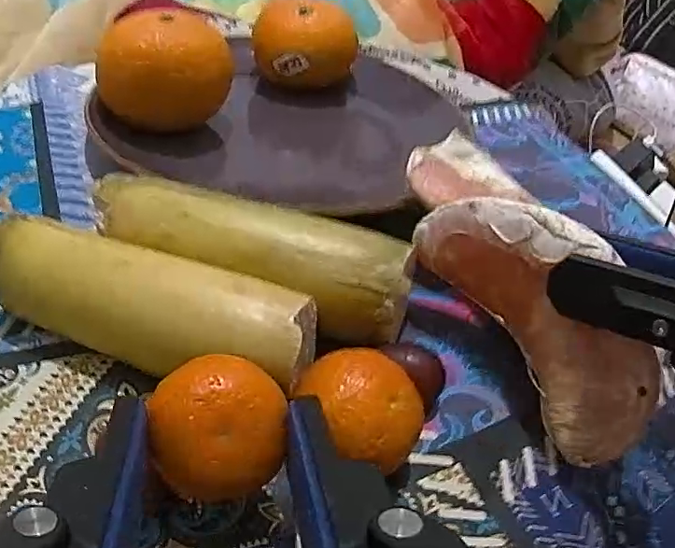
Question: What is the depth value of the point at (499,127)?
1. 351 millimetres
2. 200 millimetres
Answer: 1

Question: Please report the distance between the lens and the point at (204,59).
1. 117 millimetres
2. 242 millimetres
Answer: 2

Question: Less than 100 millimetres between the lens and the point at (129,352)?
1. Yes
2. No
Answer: 2

